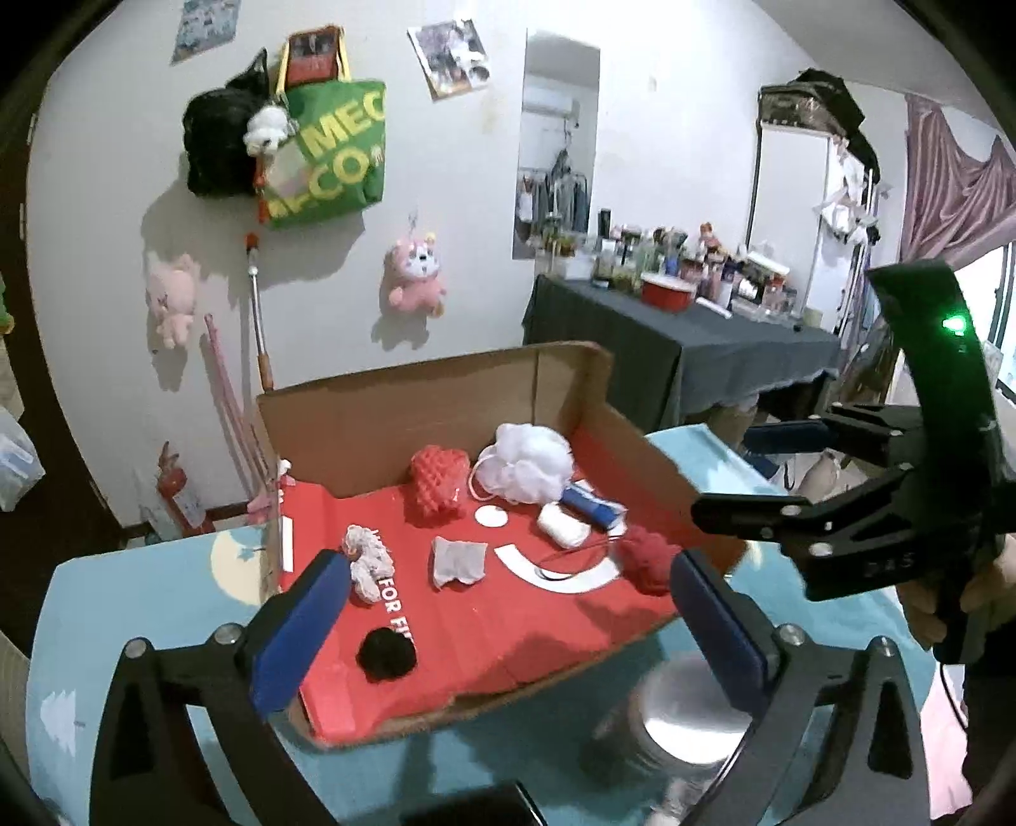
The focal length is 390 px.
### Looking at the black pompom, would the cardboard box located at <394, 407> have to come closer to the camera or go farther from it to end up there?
closer

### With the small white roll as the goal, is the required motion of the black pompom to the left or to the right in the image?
right

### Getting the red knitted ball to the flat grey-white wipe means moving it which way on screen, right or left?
left

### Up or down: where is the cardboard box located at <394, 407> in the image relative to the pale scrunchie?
up

